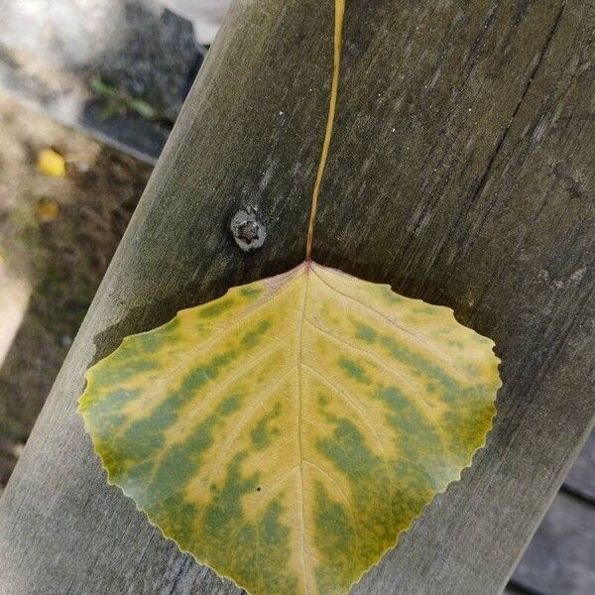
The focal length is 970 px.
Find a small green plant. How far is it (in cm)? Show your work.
Location: (120, 101)
Edges: (89, 85), (156, 117)
Size in pixels = √((156 - 89)² + (117 - 85)²) = 74 px
Physical size ≈ 4.5 cm
Distance from the camera = focal length · physical size / size in pixels = 970 · 4.5 / 74 = 59.0 cm
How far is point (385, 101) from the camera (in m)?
0.384
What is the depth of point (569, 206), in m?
0.386
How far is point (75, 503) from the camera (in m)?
0.408
